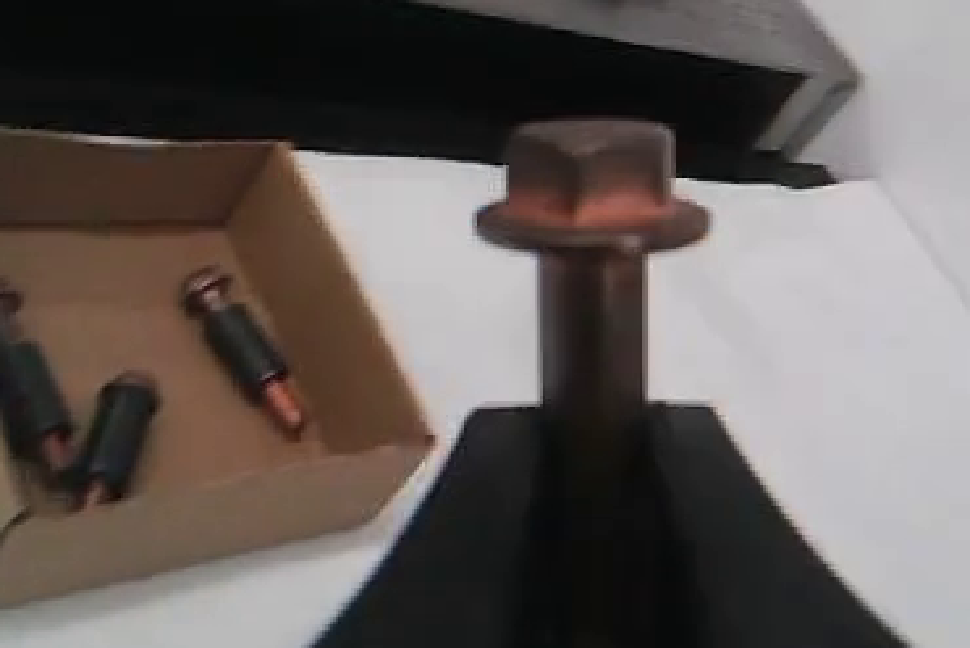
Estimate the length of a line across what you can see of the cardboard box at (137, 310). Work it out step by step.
Real span: about 15.4 cm
Endpoints: (98, 143), (196, 559)
Apparent span = sqrt((196 - 98)^2 + (559 - 143)^2) = 427 px
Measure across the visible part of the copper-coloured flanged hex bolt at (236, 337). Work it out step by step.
Real span: about 7.3 cm
Endpoints: (193, 272), (301, 433)
Apparent span = sqrt((301 - 193)^2 + (433 - 272)^2) = 194 px
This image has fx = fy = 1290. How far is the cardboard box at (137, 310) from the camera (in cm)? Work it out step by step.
Depth = focal length * real span / apparent span = 1290 * 15.4 / 427 = 46.5 cm
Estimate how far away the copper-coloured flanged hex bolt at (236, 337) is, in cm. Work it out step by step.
Depth = focal length * real span / apparent span = 1290 * 7.3 / 194 = 48.5 cm
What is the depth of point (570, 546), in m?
0.110
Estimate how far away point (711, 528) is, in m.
0.091
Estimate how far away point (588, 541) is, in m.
0.110
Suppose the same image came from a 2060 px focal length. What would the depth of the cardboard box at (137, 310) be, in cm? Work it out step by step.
Depth = focal length * real span / apparent span = 2060 * 15.4 / 427 = 74.3 cm
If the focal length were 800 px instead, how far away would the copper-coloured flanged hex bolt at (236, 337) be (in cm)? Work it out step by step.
Depth = focal length * real span / apparent span = 800 * 7.3 / 194 = 30.1 cm
